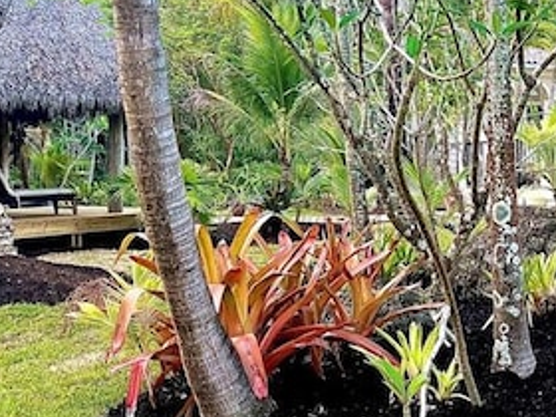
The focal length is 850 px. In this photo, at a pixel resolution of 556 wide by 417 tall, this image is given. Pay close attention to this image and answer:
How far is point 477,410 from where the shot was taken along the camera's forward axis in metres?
3.30

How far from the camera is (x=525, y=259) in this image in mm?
5099

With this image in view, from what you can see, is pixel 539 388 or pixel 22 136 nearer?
pixel 539 388

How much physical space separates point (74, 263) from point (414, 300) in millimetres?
5859

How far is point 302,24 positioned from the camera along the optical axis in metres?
3.03

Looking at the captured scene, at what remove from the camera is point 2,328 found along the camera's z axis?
5.95 metres

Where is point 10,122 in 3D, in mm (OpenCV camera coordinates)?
(-4263, -1380, 13420)

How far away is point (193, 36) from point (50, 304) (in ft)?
28.8

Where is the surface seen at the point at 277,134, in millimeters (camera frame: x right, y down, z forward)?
(-16, -1024, 11599)

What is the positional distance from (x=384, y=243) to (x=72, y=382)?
1936 millimetres

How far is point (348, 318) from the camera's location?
143 inches

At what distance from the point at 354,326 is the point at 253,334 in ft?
1.73

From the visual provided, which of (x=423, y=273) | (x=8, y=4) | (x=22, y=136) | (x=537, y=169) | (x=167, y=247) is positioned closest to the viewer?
(x=167, y=247)

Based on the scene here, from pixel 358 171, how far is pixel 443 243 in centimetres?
76

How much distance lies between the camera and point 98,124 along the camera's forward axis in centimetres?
1649

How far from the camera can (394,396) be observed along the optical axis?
11.4 feet

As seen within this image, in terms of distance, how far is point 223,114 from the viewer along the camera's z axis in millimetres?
13770

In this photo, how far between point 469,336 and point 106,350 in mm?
2185

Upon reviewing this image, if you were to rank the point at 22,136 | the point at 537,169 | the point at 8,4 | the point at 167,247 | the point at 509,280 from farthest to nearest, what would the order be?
the point at 22,136
the point at 537,169
the point at 8,4
the point at 509,280
the point at 167,247

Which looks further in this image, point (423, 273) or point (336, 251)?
point (423, 273)

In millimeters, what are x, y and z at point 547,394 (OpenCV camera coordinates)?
(1103, 761, 3512)

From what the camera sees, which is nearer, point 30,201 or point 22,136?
point 30,201

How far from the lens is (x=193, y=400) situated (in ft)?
10.8
